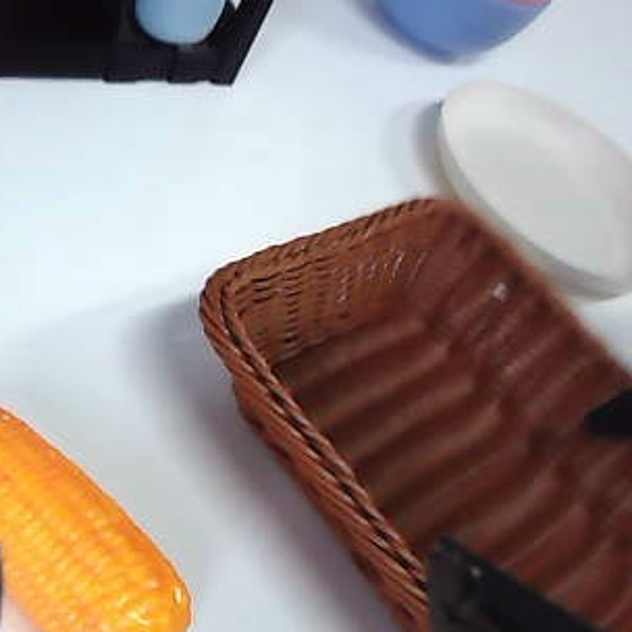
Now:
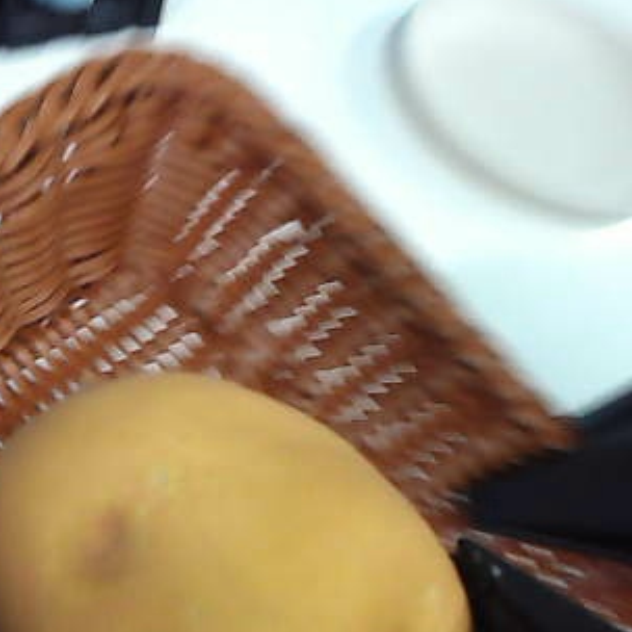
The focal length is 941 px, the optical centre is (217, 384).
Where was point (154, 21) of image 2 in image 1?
[228, 82]
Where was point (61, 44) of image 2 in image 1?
[150, 87]
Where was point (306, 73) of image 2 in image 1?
[356, 140]
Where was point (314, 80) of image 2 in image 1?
[363, 146]
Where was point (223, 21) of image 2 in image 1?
[285, 87]
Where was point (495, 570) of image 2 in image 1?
on the gripper
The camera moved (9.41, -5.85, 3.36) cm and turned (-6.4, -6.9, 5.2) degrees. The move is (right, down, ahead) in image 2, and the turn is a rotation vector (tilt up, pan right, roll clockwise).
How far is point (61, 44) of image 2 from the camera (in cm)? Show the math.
In image 1: (150, 87)
Lens distortion: small
Corrected for the turn = (150, 87) rotated by (6.4, 6.9, -5.2) degrees = (230, -30)
Disparity in x = 230 − 61 = 169 px
Pixels from centre = 230 − 217 = 13 px
Depth = (focal length × move right − pixels from centre × move ahead) / disparity = (941 × 9.41 − 13 × 3.36) / 169 = (8854.81 − 43.68) / 169 = 8811.13 / 169 = 52.1 cm
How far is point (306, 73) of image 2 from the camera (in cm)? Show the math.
In image 1: (356, 140)
Lens distortion: small
Corrected for the turn = (356, 140) rotated by (6.4, 6.9, -5.2) degrees = (453, -2)
Disparity in x = 453 − 306 = 147 px
Pixels from centre = 453 − 217 = 236 px
Depth = (focal length × move right − pixels from centre × move ahead) / disparity = (941 × 9.41 − 236 × 3.36) / 147 = (8854.81 − 792.96) / 147 = 8061.85 / 147 = 54.8 cm
